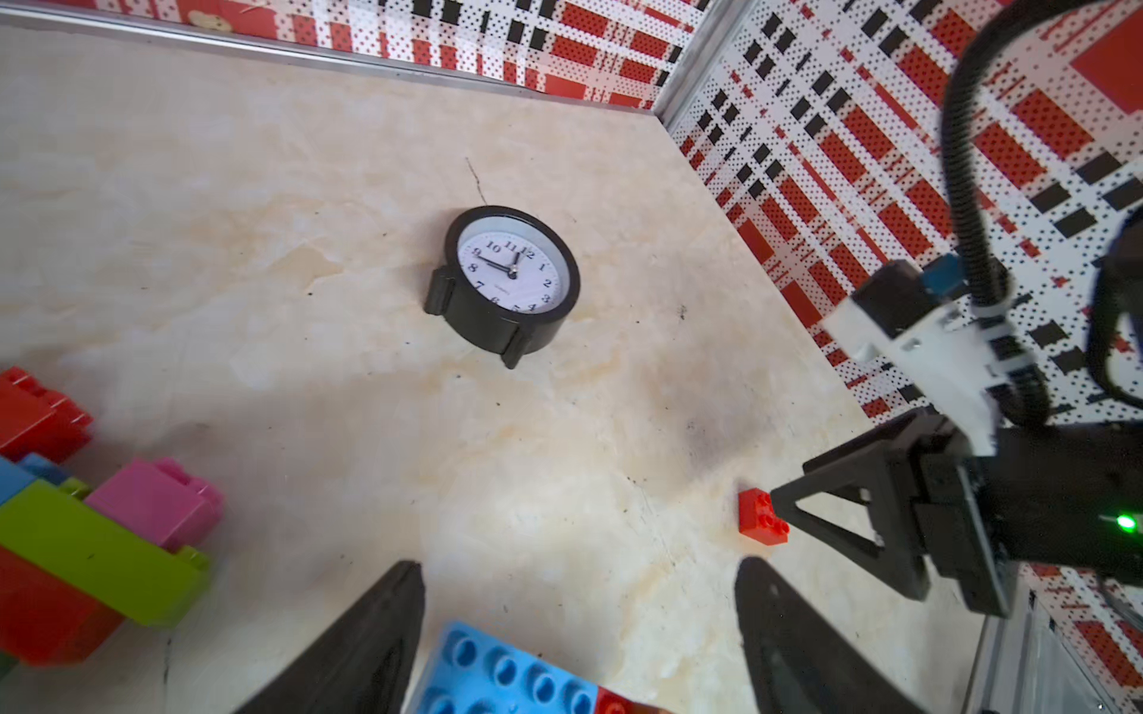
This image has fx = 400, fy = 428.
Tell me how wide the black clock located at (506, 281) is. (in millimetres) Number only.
96
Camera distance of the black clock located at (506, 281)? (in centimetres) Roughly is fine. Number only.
30
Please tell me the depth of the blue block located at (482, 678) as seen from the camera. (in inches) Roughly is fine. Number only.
6
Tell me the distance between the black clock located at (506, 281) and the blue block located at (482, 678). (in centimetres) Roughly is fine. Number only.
22
